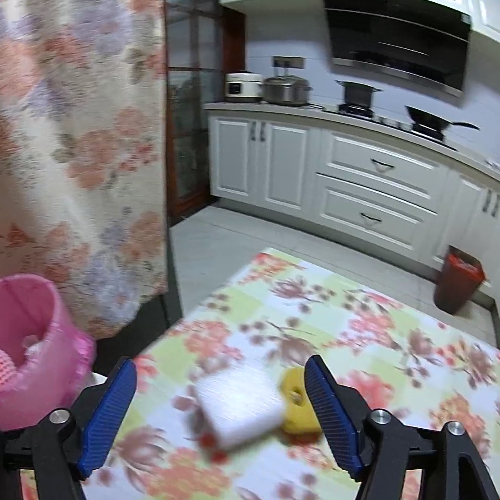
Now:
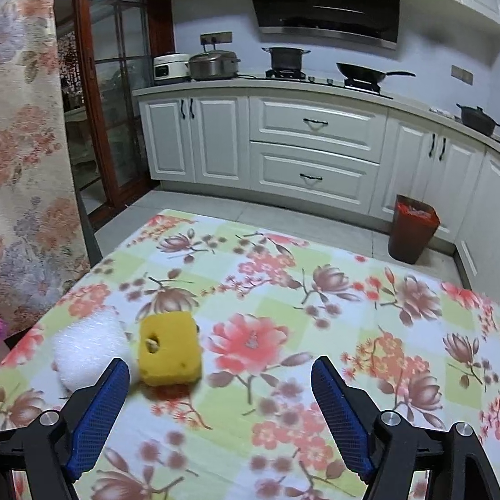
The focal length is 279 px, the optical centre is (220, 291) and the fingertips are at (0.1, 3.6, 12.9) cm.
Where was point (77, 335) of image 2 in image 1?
[230, 386]
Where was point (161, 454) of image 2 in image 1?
[295, 492]
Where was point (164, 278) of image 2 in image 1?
[284, 325]
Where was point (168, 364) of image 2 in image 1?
[312, 417]
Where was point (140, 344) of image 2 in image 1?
[284, 395]
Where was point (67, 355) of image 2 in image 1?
[219, 406]
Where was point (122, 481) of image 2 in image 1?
out of view
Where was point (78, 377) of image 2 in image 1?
[232, 430]
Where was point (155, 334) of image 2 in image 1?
[298, 387]
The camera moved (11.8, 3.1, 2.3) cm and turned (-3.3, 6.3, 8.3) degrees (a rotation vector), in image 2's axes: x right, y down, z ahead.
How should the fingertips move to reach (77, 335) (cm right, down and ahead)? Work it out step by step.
Same point in image 1: (230, 386)
Lens distortion: too large to triangulate
Estimated depth ≈ 21.9 cm
Right of the camera ≈ -12.5 cm
Down from the camera ≈ 3.9 cm
From the fingertips = (right, down, depth) - fingertips = (-12.5, 3.9, 21.9) - (0.1, 3.6, 12.9) = (-12.6, 0.3, 9.0) cm
Is that point where the fingertips would close? no
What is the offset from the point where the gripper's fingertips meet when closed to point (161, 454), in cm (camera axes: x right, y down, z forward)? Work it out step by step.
Same point in image 1: (295, 492)
Lens distortion: too large to triangulate
Estimated depth ≈ 19.3 cm
Right of the camera ≈ -4.8 cm
Down from the camera ≈ 13.1 cm
From the fingertips = (right, down, depth) - fingertips = (-4.8, 13.1, 19.3) - (0.1, 3.6, 12.9) = (-4.9, 9.5, 6.4) cm
Is that point where the fingertips would close? no
